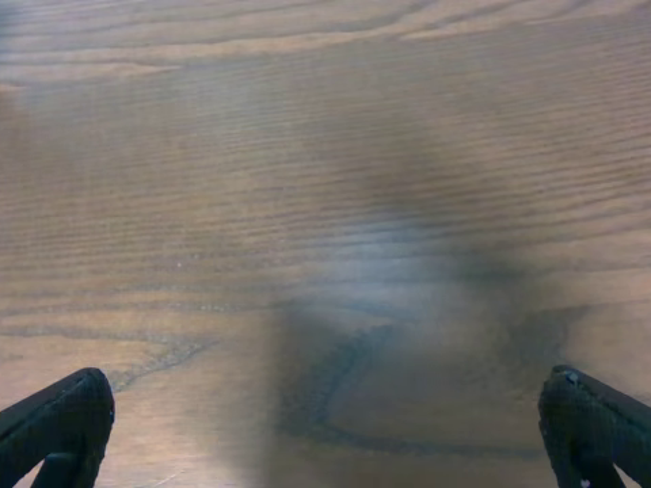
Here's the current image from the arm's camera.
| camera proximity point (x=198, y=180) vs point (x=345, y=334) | point (x=345, y=334) |
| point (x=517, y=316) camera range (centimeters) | 18.4 |
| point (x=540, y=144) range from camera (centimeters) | 22.5 |
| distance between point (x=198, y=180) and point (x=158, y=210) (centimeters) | 2.6 |
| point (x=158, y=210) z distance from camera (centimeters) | 22.6 |
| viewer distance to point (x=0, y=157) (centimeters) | 25.4 |
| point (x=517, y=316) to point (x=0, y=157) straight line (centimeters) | 29.1 |
